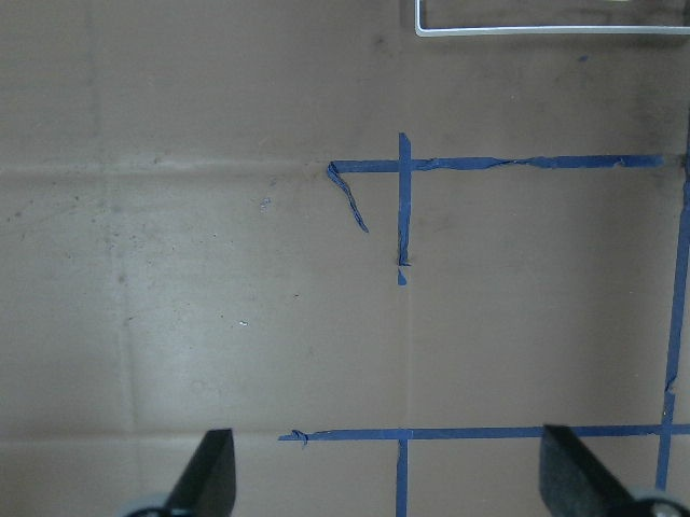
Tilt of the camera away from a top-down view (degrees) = 9°
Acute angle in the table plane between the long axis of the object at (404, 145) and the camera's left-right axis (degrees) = 90°
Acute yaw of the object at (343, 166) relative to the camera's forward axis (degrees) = 86°
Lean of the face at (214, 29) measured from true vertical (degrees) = 90°
